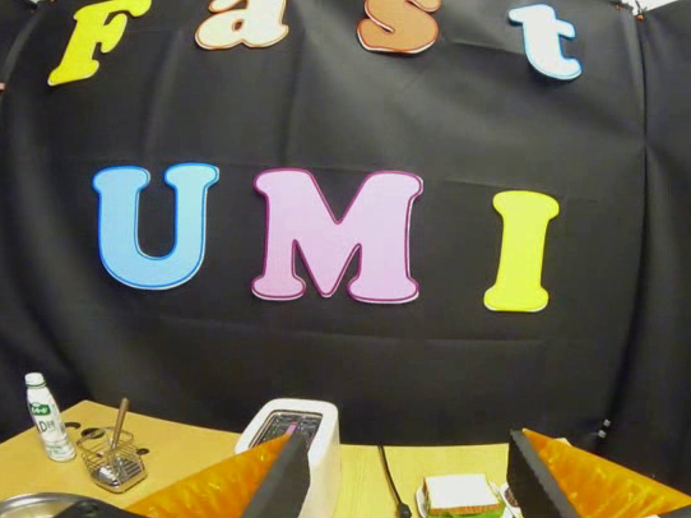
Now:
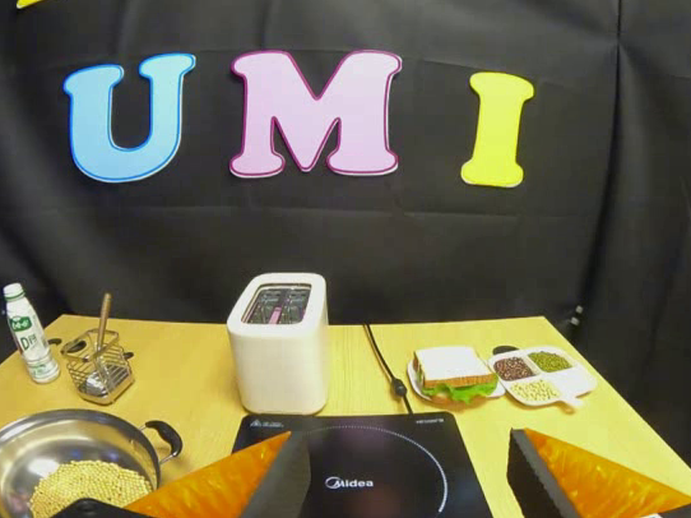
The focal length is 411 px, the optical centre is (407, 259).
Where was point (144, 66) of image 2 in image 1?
[170, 174]
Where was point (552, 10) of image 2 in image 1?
[577, 113]
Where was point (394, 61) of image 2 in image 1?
[415, 183]
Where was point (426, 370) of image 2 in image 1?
[433, 497]
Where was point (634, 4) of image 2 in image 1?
[659, 96]
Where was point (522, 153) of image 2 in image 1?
[546, 276]
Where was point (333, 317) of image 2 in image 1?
[345, 441]
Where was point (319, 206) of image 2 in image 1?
[339, 330]
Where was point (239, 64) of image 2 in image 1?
[260, 181]
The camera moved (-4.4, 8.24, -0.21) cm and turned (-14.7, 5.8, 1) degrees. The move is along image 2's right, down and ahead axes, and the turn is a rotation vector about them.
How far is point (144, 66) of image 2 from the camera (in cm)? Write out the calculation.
Match in image 1: (170, 174)
Lens distortion: too large to triangulate
Depth ≈ 67.1 cm
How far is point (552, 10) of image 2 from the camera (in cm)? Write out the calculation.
Match in image 1: (577, 113)
Lens distortion: too large to triangulate
Depth ≈ 82.4 cm
